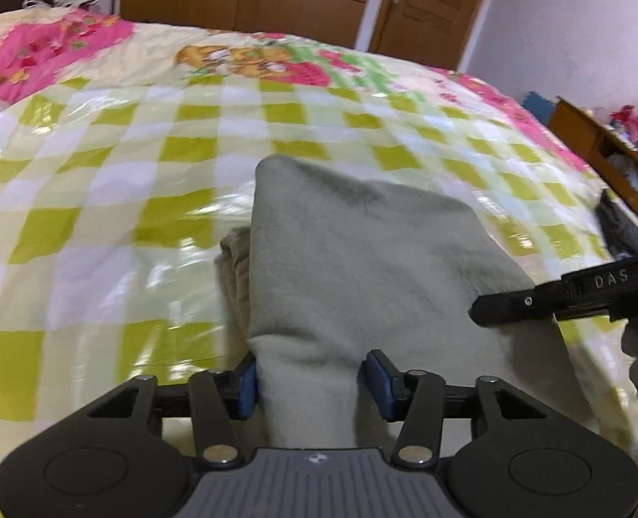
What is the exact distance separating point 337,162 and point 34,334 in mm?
304

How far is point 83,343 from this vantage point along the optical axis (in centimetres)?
14.7

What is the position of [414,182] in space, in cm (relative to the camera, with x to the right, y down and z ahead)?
(10.0, -8.1, 33.4)

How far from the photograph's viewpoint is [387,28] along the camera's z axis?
94.04 inches

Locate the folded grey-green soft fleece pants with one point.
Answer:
(359,272)

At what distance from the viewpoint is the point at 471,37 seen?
247.0cm

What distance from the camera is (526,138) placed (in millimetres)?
588

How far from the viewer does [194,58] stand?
0.594 metres

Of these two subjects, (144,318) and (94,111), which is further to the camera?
(94,111)

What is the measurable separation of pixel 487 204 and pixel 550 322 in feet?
0.679

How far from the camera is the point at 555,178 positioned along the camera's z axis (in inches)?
19.18

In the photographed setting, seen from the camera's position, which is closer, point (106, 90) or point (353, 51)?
point (106, 90)

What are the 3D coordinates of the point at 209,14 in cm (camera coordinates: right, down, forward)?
(-71.0, -162.4, 166.5)

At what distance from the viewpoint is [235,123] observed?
364 millimetres

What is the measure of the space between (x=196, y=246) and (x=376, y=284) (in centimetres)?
11.8

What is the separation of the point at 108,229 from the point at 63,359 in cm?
10.3

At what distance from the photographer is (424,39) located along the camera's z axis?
248.2 centimetres

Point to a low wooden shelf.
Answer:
(599, 143)

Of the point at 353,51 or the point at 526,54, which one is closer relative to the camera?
the point at 353,51
